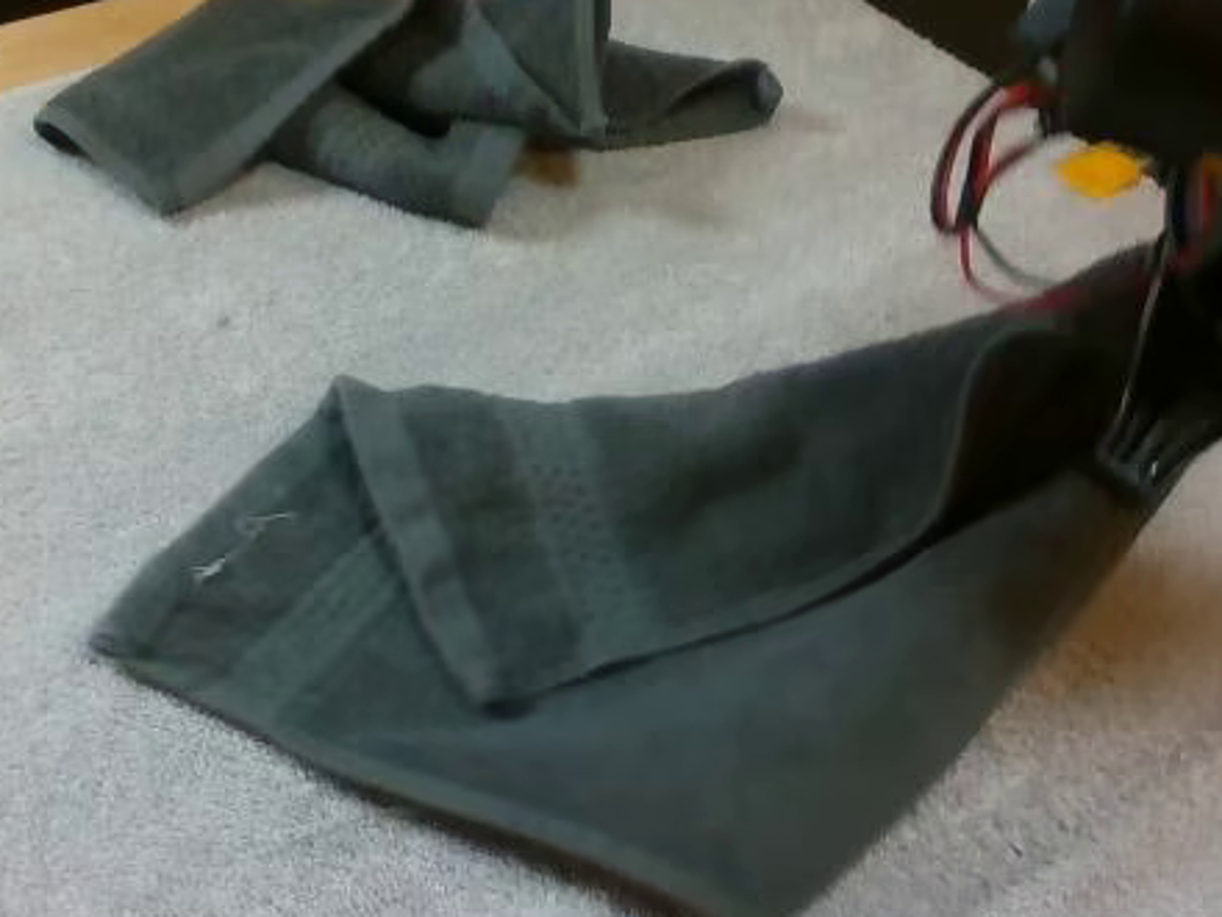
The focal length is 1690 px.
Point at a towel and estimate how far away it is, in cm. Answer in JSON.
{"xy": [409, 93], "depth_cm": 65.1}
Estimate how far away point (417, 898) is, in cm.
43.1
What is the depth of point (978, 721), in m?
0.497
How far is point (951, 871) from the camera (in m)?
0.466
